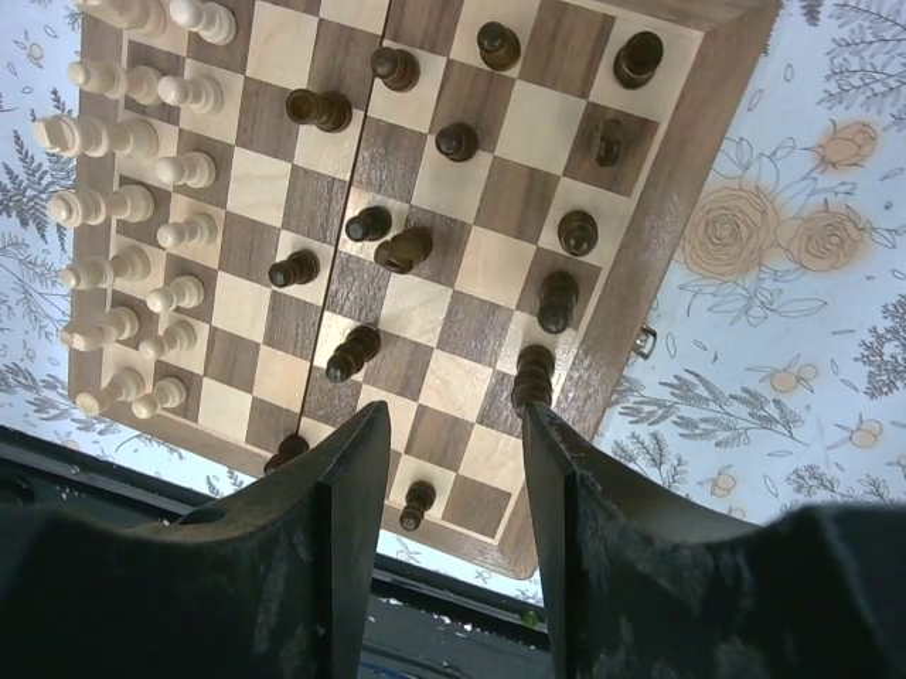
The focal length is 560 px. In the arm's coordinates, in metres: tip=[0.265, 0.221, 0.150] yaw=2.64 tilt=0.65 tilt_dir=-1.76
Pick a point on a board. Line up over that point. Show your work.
Board: at (455, 321)
Where the gripper would land: (510, 325)
Gap right in the image ≈ -0.026 m
Gap up in the image ≈ 0.002 m
Image right, in the arm's axes = (cos(yaw), sin(yaw)) = (cos(2.64), sin(2.64)) = (-0.877, 0.481)
Image up, in the arm's axes = (-sin(yaw), cos(yaw)) = (-0.481, -0.877)
Move = gap right * image right + gap up * image up = -0.026 * (-0.877, 0.481) + 0.002 * (-0.481, -0.877) = (0.022, -0.014) m
Goal = tip + move = (0.265, 0.221) + (0.022, -0.014) = (0.287, 0.207) m
Distance to move = sqrt(0.022^2 + (-0.014)^2) = 0.026 m
Lined up to begin with (within 0.02 m)? 0.026 >= 0.02, so no
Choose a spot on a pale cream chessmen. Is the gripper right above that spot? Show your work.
Pale cream chessmen: at (128, 385)
Where the gripper would land: (510, 325)
Gap right in the image ≈ -0.207 m
Gap up in the image ≈ -0.039 m
Image right, in the arm's axes = (cos(yaw), sin(yaw)) = (cos(2.64), sin(2.64)) = (-0.877, 0.481)
Image up, in the arm's axes = (-sin(yaw), cos(yaw)) = (-0.481, -0.877)
Move = gap right * image right + gap up * image up = -0.207 * (-0.877, 0.481) + (-0.039) * (-0.481, -0.877) = (0.200, -0.065) m
Goal = tip + move = (0.265, 0.221) + (0.200, -0.065) = (0.465, 0.156) m
Distance to move = sqrt(0.200^2 + (-0.065)^2) = 0.210 m
Lined up (within 0.02 m)? 0.210 >= 0.02, so no
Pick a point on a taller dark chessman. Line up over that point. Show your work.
Taller dark chessman: at (360, 347)
Where the gripper would land: (510, 325)
Gap right in the image ≈ -0.066 m
Gap up in the image ≈ -0.007 m
Image right, in the arm's axes = (cos(yaw), sin(yaw)) = (cos(2.64), sin(2.64)) = (-0.877, 0.481)
Image up, in the arm's axes = (-sin(yaw), cos(yaw)) = (-0.481, -0.877)
Move = gap right * image right + gap up * image up = -0.066 * (-0.877, 0.481) + (-0.007) * (-0.481, -0.877) = (0.061, -0.026) m
Goal = tip + move = (0.265, 0.221) + (0.061, -0.026) = (0.326, 0.195) m
Distance to move = sqrt(0.061^2 + (-0.026)^2) = 0.066 m
Lined up to begin with (within 0.02 m)? 0.066 >= 0.02, so no
